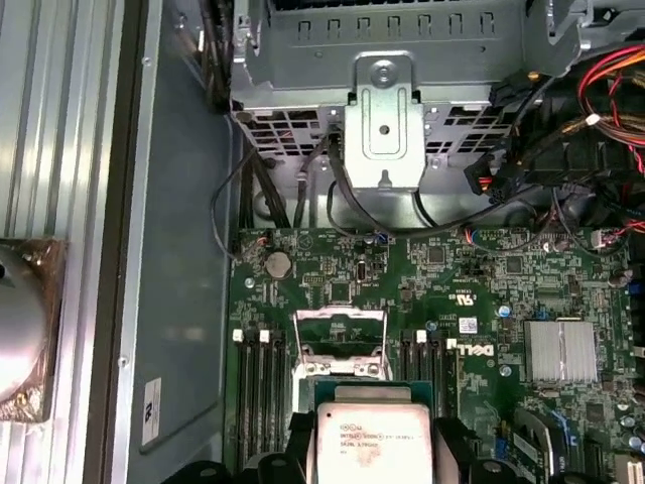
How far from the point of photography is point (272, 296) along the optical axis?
316mm

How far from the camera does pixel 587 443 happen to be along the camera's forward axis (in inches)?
10.98

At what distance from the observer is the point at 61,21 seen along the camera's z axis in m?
0.400

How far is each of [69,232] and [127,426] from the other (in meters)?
0.269

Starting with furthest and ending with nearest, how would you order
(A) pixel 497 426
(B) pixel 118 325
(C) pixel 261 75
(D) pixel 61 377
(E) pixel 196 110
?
(D) pixel 61 377 > (A) pixel 497 426 > (E) pixel 196 110 > (C) pixel 261 75 > (B) pixel 118 325

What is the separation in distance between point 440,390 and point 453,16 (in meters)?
0.254

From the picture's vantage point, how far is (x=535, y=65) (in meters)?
0.221

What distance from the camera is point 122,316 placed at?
17.0 centimetres

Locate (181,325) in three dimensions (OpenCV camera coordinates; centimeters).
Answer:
(-8.4, 4.6, 23.7)

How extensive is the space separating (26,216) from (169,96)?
26.4 centimetres

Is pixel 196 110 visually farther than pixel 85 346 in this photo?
No

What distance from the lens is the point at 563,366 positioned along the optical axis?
0.917ft

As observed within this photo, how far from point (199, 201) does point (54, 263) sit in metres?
0.187

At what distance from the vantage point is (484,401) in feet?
0.957

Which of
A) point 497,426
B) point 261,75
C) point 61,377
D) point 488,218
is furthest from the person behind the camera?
point 61,377

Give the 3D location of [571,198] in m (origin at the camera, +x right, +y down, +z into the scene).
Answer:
(0.182, -0.036, 0.288)

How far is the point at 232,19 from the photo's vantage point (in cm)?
22.6

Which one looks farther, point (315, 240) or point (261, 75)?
point (315, 240)

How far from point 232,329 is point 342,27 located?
0.229 meters

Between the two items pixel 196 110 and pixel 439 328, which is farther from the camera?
pixel 439 328

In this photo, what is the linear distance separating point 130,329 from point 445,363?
0.711ft

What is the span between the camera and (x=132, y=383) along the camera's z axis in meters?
0.167

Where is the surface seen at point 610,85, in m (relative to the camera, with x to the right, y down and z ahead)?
(0.163, -0.092, 0.223)
